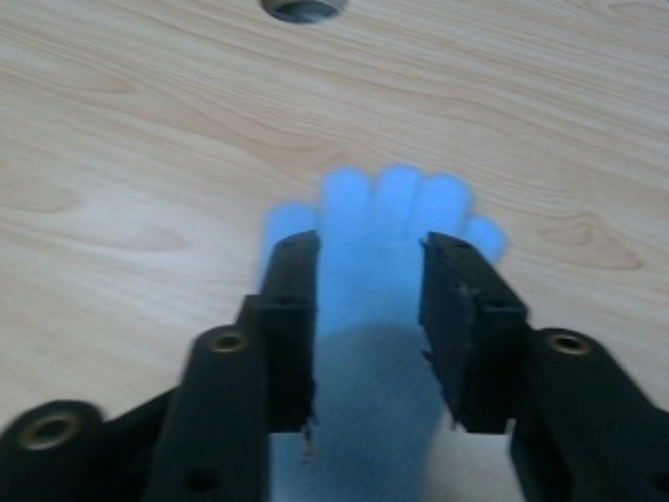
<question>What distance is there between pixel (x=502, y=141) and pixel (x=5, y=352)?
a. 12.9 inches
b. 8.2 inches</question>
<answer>b.</answer>
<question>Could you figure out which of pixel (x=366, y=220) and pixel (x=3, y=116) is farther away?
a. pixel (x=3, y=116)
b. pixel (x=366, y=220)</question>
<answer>a.</answer>
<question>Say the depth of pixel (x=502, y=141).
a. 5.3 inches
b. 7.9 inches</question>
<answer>b.</answer>
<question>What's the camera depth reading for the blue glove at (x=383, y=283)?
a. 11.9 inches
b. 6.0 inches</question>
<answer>b.</answer>
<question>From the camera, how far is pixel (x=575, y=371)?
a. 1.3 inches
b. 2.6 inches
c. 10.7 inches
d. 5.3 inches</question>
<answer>b.</answer>
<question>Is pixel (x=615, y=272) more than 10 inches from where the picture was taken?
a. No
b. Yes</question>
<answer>a.</answer>
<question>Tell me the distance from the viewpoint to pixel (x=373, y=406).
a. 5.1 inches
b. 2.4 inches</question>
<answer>a.</answer>
